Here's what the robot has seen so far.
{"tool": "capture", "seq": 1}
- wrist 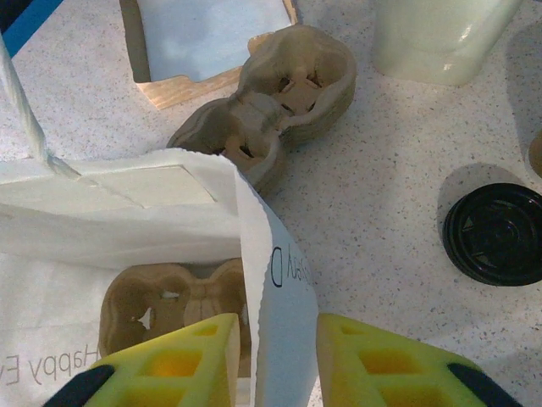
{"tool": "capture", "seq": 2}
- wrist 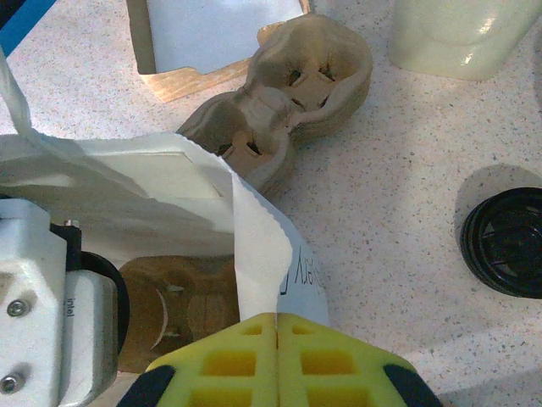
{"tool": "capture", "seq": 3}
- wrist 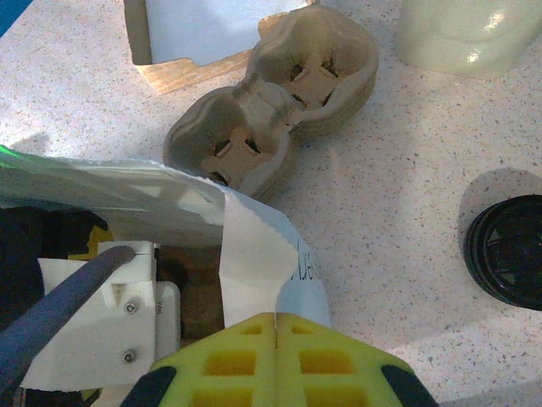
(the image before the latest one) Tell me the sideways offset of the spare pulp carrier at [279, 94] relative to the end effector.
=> 4 mm to the right
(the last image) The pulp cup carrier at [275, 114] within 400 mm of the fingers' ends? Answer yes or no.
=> Yes
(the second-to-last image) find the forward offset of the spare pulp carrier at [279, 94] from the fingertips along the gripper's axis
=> Roughly 252 mm
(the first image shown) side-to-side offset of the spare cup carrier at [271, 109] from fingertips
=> 3 mm to the left
